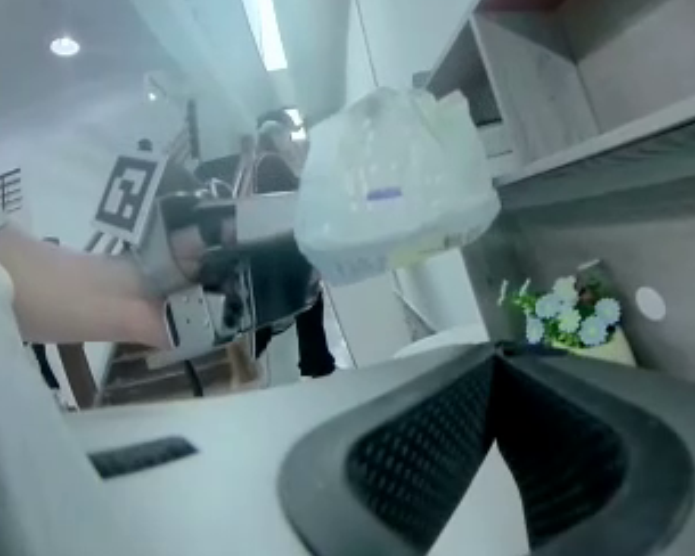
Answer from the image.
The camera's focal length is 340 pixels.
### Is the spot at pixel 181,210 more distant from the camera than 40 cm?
no

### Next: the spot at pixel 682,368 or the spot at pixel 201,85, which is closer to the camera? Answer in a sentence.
The spot at pixel 682,368 is closer.

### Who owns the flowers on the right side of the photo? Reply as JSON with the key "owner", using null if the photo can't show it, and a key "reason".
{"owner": null, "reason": "The photo can't show who owns the flowers."}

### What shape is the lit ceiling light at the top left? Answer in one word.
Round

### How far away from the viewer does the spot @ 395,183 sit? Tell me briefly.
Roughly 14.4 cm.

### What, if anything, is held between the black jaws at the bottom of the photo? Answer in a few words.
Nothing, they're empty

